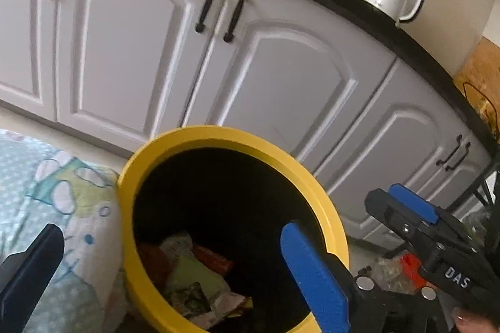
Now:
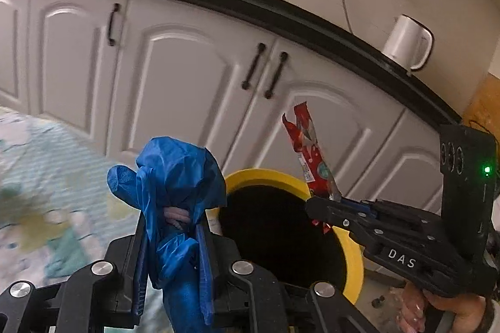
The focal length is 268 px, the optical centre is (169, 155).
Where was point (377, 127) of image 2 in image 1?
[364, 78]
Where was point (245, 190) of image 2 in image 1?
[184, 154]
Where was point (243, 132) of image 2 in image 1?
[201, 83]
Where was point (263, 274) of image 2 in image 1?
on the gripper
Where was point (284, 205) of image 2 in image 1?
[244, 173]
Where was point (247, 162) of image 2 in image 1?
[209, 118]
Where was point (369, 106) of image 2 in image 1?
[353, 52]
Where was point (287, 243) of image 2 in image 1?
[251, 219]
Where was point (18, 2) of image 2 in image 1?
out of view
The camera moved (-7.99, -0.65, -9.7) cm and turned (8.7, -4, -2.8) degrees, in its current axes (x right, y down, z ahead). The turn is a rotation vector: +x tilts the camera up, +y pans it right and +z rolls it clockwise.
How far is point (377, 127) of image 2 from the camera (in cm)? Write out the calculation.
Match in image 1: (364, 78)
Lens distortion: too large to triangulate
Depth ~ 54.2 cm
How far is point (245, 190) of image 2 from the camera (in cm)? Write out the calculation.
Match in image 1: (184, 154)
Lens distortion: small
With the camera's turn undone = (184, 154) rotated by (-8.7, 4, 2.8) degrees = (202, 196)
Parallax in x = 202 - 245 = -43 px
Pixels from centre = 202 - 169 = 33 px
Depth = (focal length * move right - pixels from centre * move ahead) / parallax = (268 * (-7.99) - 33 * (-9.7)) / (-43) = (-2141.32 - (-320.1)) / (-43) = -1821.22 / (-43) = 42.4 cm
